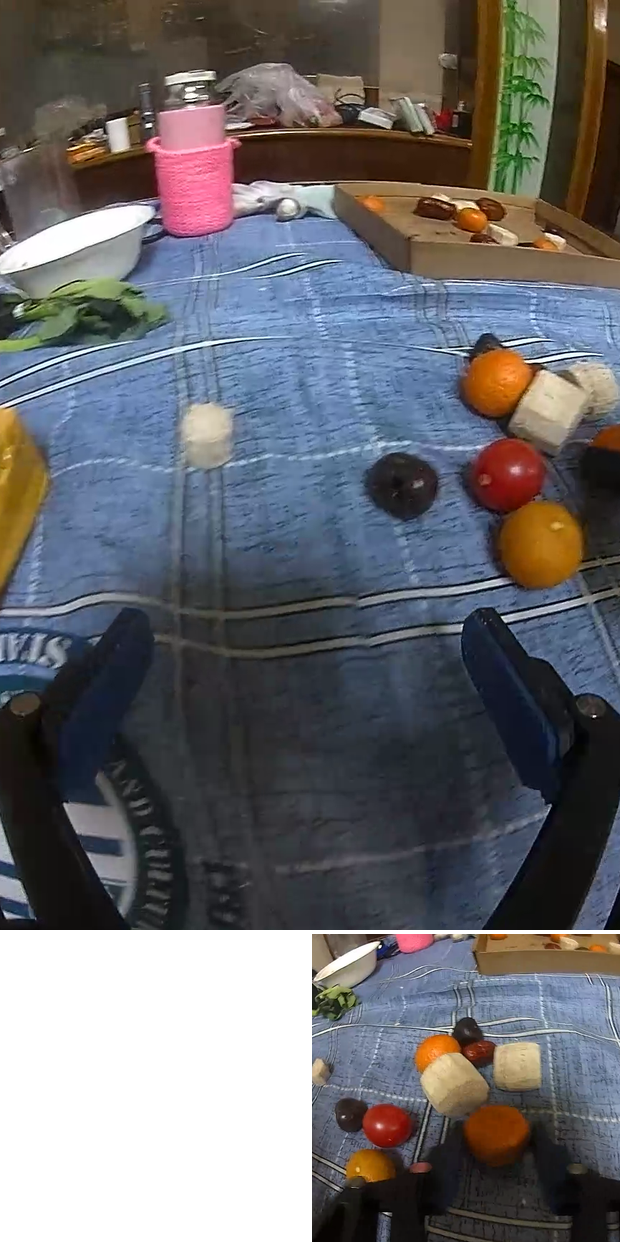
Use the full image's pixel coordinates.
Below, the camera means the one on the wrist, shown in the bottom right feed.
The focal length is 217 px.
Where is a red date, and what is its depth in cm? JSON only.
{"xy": [478, 1052], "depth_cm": 15.4}
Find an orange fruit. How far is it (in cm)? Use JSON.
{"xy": [497, 1134], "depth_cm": 10.3}
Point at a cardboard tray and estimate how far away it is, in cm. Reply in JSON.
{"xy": [568, 960], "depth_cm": 23.4}
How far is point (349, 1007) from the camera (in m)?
0.25
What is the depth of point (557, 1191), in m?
0.07
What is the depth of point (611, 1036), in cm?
17.3
